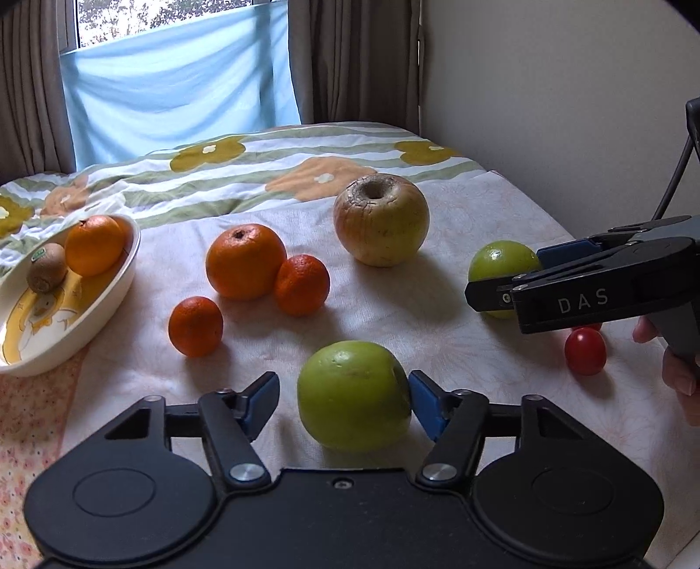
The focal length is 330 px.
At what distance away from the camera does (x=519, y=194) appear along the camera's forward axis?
1.119 feet

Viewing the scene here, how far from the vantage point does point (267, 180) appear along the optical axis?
2.611 ft

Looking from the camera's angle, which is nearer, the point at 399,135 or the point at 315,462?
the point at 315,462

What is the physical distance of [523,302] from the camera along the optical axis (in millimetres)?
130

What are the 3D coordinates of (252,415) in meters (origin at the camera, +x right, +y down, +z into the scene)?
(-0.031, 0.038, 0.105)

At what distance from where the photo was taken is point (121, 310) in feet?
0.71

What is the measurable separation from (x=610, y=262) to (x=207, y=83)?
1.59 m

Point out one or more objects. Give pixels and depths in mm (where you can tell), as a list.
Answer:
- kiwi (46,273)
- mandarin (302,285): 198 mm
- cream oval dish (114,293): 191 mm
- green apple (351,397): 119 mm
- wrinkled yellow apple (381,218): 214 mm
- large orange (246,261): 204 mm

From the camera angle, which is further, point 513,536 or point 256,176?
point 256,176

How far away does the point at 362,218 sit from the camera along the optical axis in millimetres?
217

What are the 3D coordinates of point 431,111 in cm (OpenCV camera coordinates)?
(38.3, -83.6, 120.3)

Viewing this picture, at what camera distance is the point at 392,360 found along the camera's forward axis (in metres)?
0.13

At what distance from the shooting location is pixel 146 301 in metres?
0.22

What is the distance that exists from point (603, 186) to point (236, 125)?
1.47 m

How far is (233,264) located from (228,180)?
705mm

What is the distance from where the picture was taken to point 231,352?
0.630 ft

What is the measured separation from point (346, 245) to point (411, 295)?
5.9 centimetres

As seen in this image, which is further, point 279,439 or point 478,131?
point 478,131
